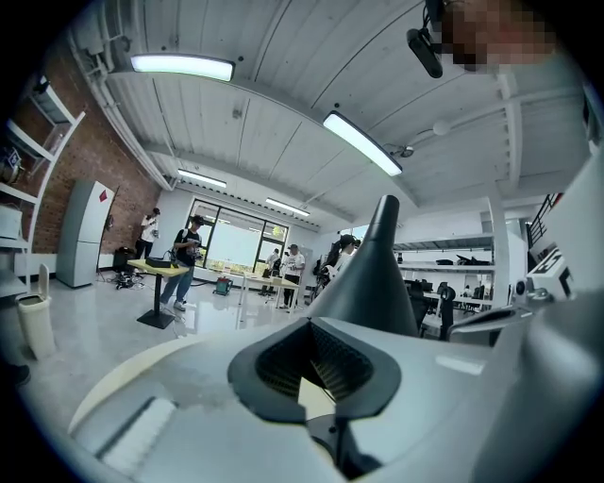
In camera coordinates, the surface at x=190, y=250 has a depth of 1.7 m.
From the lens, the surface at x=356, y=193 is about 2.7 m away.
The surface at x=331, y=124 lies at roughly 1.1 m from the camera.
